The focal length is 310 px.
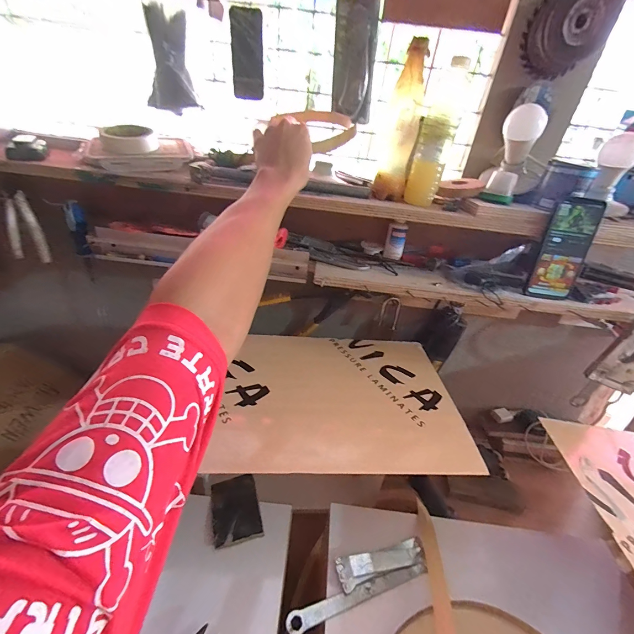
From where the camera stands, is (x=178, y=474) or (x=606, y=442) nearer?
(x=178, y=474)

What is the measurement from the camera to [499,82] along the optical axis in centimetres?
57.1

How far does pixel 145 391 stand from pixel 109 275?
90.5 cm

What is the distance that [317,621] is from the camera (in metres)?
0.398

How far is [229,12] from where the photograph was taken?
0.538 m

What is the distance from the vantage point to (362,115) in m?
0.617

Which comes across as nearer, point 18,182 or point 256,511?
point 256,511

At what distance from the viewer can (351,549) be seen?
0.470 metres

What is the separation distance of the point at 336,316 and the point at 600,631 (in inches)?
26.88

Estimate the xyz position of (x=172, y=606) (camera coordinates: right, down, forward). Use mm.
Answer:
(-182, 364, 396)

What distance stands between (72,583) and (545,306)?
2.208 feet

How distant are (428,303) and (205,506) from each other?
23.18 inches

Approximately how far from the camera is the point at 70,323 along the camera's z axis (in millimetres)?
1010

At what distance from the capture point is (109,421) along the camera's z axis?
0.176 m

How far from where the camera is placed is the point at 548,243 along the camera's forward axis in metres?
0.526

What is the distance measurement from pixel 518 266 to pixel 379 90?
455mm

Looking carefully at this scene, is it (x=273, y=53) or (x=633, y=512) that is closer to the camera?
(x=633, y=512)

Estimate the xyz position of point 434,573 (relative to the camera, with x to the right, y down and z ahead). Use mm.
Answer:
(159, 347, 426)

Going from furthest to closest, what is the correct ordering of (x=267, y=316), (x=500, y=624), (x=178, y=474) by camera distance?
(x=267, y=316) → (x=500, y=624) → (x=178, y=474)

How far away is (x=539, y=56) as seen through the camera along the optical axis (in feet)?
1.735

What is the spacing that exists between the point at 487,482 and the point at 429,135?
798 mm

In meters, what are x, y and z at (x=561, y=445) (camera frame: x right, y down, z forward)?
(0.376, 0.198, 0.484)

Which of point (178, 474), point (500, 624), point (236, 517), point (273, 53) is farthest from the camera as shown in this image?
point (273, 53)
